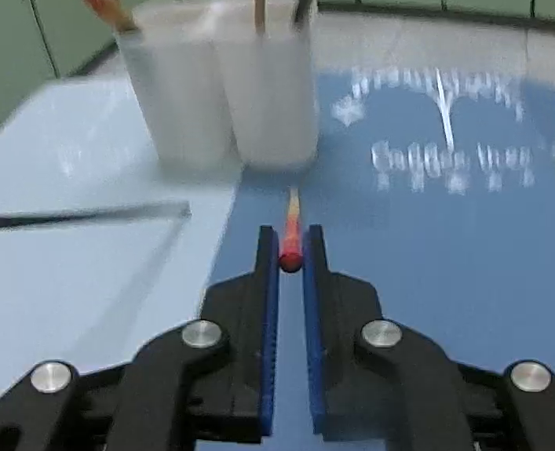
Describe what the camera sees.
Two black gripper fingers reach in from the bottom, with a thin red object that has a pale tip between or just beyond them. Behind it, two white cups holding stick-like items stand close together on a surface that is partly white and partly blue, with white lettering and designs on the blue part. A dark, thin rod comes in from the left, and green panels show along the top.
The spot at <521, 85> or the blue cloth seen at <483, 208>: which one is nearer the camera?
the blue cloth seen at <483, 208>
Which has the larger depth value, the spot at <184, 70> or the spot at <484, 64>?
the spot at <484, 64>
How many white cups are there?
There are two white cups.
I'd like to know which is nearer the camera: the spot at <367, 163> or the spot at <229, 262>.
the spot at <229, 262>
